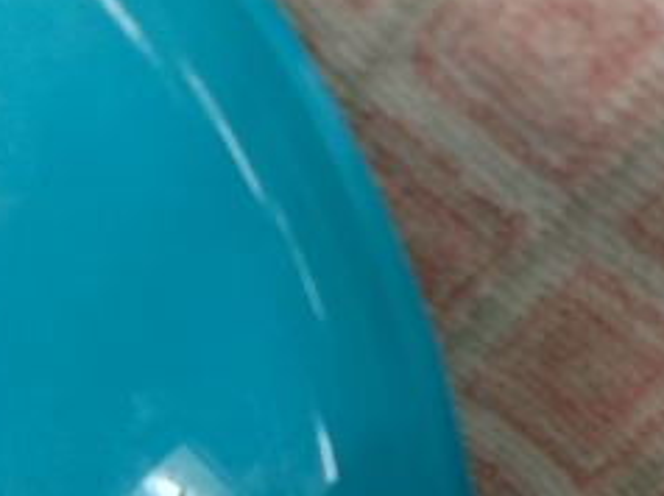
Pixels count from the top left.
[request] What's the range from the camera to the spot at (553, 330)? No need to be exact. Tell me briefly.
[reply] Estimated at 3 in.
[request] The spot at (417, 76) is how far from the camera? No need to be exact. Tell me briefly.
[reply] Depth: 3 in.
[request] how far away is the spot at (361, 115) from the spot at (629, 224)
No need to be exact. Tell me briefly.
[reply] Roughly 1 in.
[request] What depth would a depth sensor at the camera report for the spot at (629, 224)? No need to be exact. Answer in a sentence.
[reply] I'd estimate 3 in.
[request] I'm wondering how far the spot at (417, 76) is from the spot at (553, 330). No need to be exact. Tell me briefly.
[reply] Close to 1 in.
[request] Say the depth of the spot at (467, 280). No need to be exact. Answer in a sentence.
[reply] Its depth is about 3 in.
[request] 2 in: is the spot at (361, 115) farther than that from the camera?
[reply] yes
[request] How much distance separates the camera from the spot at (511, 469)? No need to be exact. Tell me briefly.
[reply] Close to 3 in.
